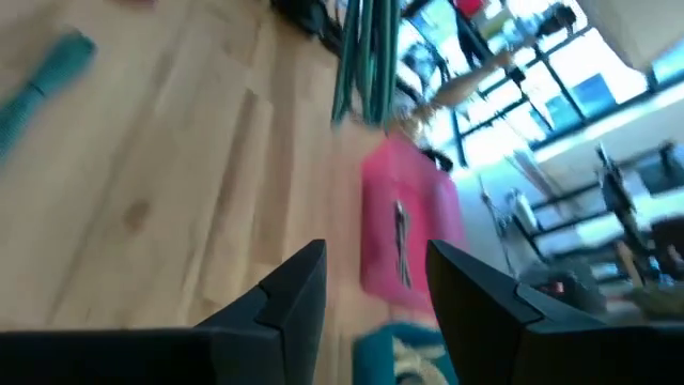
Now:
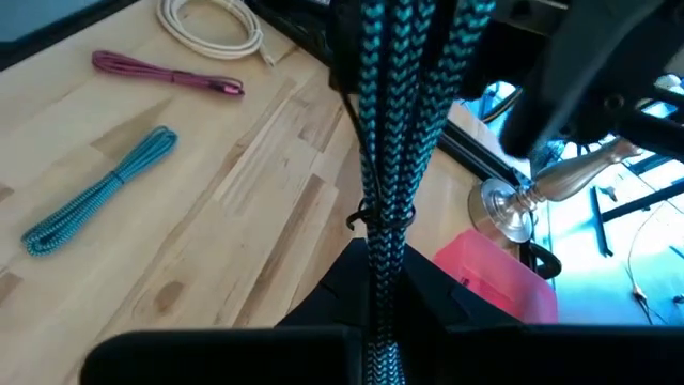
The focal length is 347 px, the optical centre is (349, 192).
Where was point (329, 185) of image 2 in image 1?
[263, 100]
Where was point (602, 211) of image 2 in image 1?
[460, 131]
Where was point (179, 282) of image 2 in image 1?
[143, 203]
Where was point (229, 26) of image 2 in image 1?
out of view
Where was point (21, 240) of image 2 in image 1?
out of view
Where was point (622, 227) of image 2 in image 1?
[474, 141]
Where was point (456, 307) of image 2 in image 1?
on the gripper
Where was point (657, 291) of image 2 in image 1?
[497, 191]
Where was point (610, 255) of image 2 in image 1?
[467, 167]
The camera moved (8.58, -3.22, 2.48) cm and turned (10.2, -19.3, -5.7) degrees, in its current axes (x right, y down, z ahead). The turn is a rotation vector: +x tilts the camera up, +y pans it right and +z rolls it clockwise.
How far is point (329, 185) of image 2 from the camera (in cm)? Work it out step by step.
In image 1: (263, 100)
Lens distortion: small
Corrected for the turn = (263, 100) rotated by (-10.2, 19.3, 5.7) degrees = (389, 164)
Parallax in x = 389 − 329 = 60 px
Pixels from centre = 389 − 349 = 40 px
Depth = (focal length × move right − pixels from centre × move ahead) ÷ parallax = (347 × 8.58 − 40 × 2.48) ÷ 60 = (2977.26 − 99.2) ÷ 60 = 2878.06 ÷ 60 = 48.0 cm
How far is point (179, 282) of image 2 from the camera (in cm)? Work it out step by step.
In image 1: (143, 203)
Lens distortion: small
Corrected for the turn = (143, 203) rotated by (-10.2, 19.3, 5.7) degrees = (274, 248)
Parallax in x = 274 − 179 = 95 px
Pixels from centre = 274 − 349 = -75 px
Depth = (focal length × move right − pixels from centre × move ahead) ÷ parallax = (347 × 8.58 − (-75) × 2.48) ÷ 95 = (2977.26 − (-186)) ÷ 95 = 3163.26 ÷ 95 = 33.3 cm
